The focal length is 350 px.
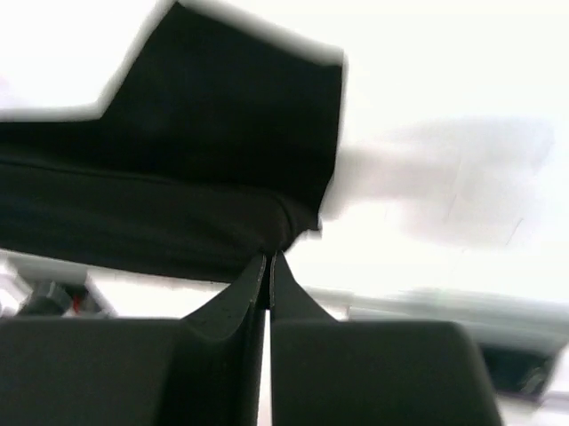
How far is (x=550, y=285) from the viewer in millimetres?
293

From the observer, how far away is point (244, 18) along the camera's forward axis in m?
0.24

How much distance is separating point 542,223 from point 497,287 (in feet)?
0.25

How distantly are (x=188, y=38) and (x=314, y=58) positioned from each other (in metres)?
0.10

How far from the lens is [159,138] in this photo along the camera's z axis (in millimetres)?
328

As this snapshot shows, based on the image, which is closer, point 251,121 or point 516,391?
point 251,121

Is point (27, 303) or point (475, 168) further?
point (27, 303)

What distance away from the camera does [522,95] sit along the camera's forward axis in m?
0.22

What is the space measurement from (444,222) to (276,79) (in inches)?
7.10

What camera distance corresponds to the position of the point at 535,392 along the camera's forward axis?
369 millimetres

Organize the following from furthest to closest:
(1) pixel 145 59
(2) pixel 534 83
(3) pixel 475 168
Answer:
(1) pixel 145 59
(3) pixel 475 168
(2) pixel 534 83

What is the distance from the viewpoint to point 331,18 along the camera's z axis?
0.23 metres

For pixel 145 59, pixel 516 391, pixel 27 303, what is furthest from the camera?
pixel 27 303

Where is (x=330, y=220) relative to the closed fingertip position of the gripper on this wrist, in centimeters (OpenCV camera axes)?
(4.9, -1.5, 17.6)

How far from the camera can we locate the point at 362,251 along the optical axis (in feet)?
1.10

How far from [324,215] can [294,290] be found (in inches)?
9.02

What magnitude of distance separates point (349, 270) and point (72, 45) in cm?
32.8

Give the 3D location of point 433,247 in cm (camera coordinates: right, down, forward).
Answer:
(13.2, 2.6, 30.7)

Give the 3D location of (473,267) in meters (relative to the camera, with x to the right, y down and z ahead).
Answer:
(0.167, 0.044, 0.307)

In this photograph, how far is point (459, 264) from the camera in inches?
12.18

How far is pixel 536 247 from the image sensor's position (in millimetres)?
277

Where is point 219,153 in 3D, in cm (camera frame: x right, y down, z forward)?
(-6.2, -6.1, 32.8)

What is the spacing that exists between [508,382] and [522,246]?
0.18 metres

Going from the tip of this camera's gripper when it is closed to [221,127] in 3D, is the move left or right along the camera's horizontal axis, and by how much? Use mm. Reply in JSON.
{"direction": "left", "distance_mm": 50}

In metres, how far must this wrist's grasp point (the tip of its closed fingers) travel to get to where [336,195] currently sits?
0.17

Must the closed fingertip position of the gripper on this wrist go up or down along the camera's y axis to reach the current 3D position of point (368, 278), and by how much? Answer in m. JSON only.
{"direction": "down", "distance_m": 0.044}

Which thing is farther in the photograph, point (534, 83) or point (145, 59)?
point (145, 59)
